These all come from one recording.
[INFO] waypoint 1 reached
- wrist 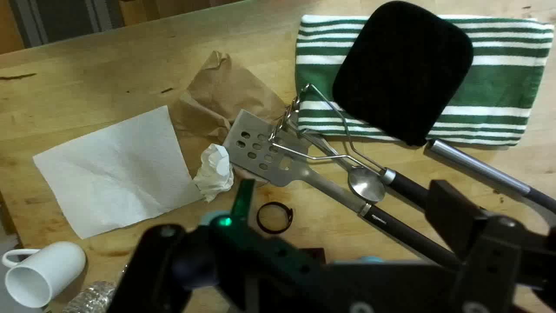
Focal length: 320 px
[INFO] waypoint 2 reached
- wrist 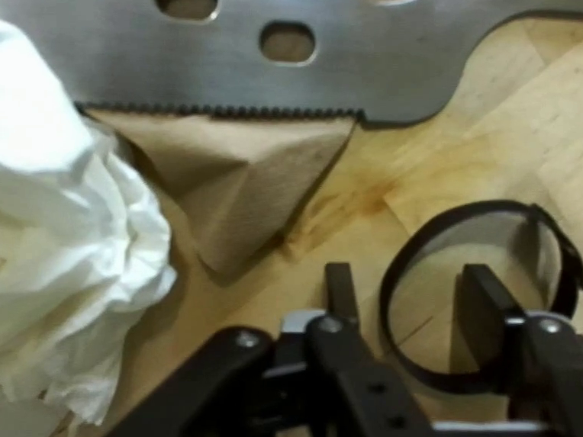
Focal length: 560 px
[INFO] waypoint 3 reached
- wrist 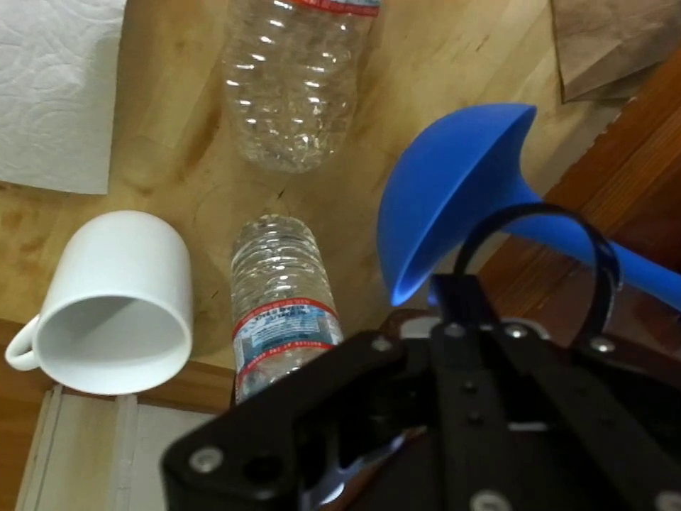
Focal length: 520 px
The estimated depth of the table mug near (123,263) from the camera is 0.30 meters.
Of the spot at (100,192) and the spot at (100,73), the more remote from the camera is the spot at (100,192).
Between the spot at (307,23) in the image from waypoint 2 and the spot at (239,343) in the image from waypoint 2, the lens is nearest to the spot at (239,343) in the image from waypoint 2.
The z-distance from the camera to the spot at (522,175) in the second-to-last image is 0.17 meters.
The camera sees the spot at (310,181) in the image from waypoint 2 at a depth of 0.15 meters.
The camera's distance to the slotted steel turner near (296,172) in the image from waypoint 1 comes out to 0.52 meters.
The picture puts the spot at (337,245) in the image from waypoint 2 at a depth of 0.17 meters.
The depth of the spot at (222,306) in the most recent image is 0.43 meters.
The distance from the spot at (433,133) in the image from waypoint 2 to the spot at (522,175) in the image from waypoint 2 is 0.03 meters.
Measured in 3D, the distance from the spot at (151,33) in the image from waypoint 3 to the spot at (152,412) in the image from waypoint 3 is 1.87 meters.
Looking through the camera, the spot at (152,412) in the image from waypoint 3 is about 1.93 meters away.
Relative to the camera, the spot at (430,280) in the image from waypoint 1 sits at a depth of 0.09 meters.
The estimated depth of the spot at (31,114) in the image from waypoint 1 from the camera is 0.55 meters.
